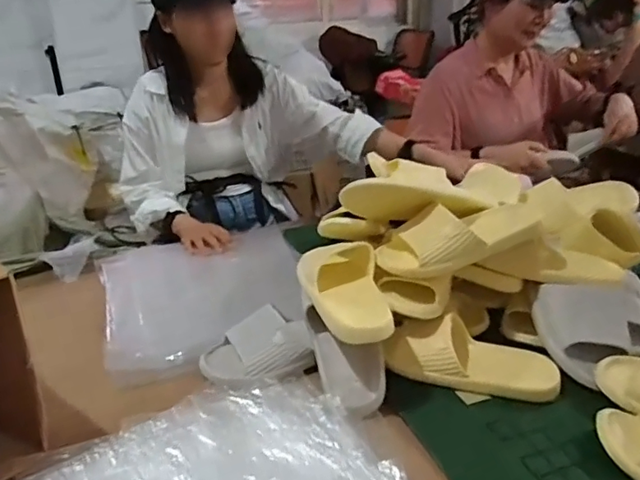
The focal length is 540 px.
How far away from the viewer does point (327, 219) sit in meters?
0.850

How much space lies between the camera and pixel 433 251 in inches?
28.61

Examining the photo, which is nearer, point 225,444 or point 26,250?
point 225,444

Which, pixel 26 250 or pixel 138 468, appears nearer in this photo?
pixel 138 468

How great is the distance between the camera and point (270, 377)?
0.707m

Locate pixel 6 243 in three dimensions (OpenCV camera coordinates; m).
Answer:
(-0.627, 0.007, 1.070)

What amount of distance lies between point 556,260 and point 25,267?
0.978 m

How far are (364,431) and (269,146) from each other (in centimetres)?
92.9

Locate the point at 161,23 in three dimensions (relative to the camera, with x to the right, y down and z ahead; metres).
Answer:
(-0.359, -0.491, 1.214)

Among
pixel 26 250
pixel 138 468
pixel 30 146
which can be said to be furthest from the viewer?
pixel 30 146

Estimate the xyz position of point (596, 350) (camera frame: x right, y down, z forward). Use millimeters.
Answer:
(386, 155, 749)

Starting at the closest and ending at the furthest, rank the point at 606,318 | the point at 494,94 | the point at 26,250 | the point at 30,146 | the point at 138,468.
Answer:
the point at 138,468 → the point at 606,318 → the point at 26,250 → the point at 494,94 → the point at 30,146

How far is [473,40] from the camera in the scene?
1508 millimetres

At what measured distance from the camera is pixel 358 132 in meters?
1.297

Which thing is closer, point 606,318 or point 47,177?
point 606,318

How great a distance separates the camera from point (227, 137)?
4.460 feet

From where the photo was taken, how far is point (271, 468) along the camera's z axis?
571 mm

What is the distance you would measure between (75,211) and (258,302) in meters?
1.991

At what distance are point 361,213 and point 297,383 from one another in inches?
10.72

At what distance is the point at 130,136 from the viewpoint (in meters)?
1.291

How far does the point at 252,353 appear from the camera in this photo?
760mm

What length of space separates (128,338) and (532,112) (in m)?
1.295

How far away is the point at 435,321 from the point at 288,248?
15.55 inches
